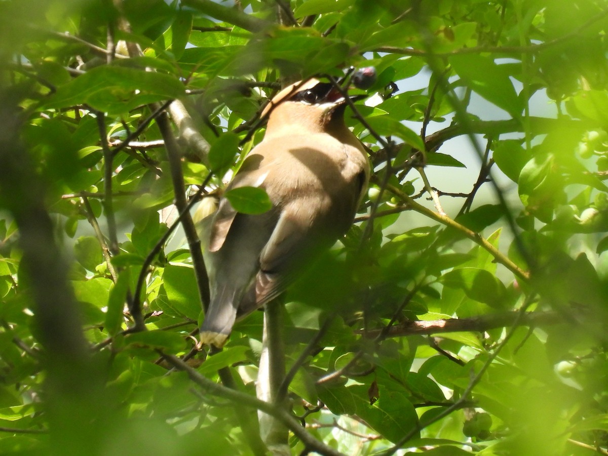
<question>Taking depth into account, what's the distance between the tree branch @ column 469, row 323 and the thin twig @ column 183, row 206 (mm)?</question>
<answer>163</answer>
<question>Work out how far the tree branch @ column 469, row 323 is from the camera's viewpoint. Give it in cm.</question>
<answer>52.8</answer>
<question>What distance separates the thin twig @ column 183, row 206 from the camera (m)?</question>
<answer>0.481</answer>
